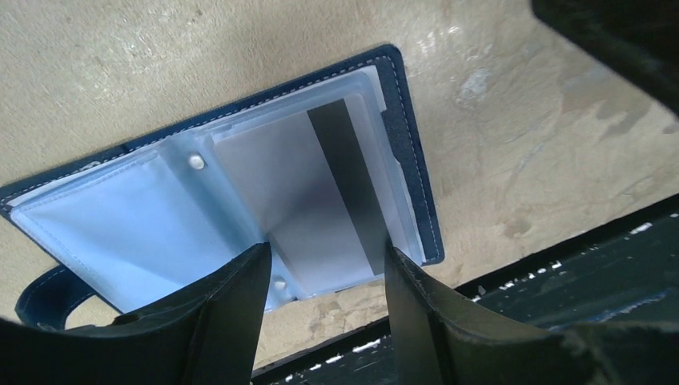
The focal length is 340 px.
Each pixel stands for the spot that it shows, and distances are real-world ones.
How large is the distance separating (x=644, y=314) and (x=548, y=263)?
8.6cm

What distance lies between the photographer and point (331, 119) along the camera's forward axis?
0.402 ft

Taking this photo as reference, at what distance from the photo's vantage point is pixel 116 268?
0.144m

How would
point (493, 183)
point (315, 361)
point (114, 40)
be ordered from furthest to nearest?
point (315, 361) > point (493, 183) > point (114, 40)

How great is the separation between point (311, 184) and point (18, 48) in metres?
0.100

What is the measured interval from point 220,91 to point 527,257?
0.550ft

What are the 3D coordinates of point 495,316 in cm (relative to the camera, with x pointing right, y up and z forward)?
(3.5, -2.8, 8.0)

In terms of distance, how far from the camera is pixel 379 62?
11.5 cm

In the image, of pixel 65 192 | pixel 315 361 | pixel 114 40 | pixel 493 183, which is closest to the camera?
pixel 114 40

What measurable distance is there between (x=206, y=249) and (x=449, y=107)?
0.113 metres

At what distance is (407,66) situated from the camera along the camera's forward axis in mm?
118

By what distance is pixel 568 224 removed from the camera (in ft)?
0.560

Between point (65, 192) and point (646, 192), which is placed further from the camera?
point (646, 192)

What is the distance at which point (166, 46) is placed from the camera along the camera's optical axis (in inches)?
4.20

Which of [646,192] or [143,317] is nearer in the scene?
[143,317]

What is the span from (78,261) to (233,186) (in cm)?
7.4

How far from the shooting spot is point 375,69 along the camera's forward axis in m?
0.116

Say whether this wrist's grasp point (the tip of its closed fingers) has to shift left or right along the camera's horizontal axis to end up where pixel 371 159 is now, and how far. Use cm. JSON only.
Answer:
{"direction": "right", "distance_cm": 1.8}

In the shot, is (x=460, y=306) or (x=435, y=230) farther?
(x=435, y=230)

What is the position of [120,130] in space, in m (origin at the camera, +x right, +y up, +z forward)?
(-0.079, 0.023, 0.120)

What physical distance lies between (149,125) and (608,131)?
0.590ft

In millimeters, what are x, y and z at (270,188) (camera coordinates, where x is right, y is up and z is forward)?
(-29, 3, 135)

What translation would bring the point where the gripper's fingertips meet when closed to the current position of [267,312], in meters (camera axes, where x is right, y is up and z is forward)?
(-0.032, -0.036, 0.030)

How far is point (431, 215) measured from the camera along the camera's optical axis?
15.4cm

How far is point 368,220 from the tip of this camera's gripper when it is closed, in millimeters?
23

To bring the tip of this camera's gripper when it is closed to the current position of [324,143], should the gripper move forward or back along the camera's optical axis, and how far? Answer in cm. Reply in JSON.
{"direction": "back", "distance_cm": 2.1}

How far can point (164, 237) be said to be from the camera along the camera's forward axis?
0.139 m
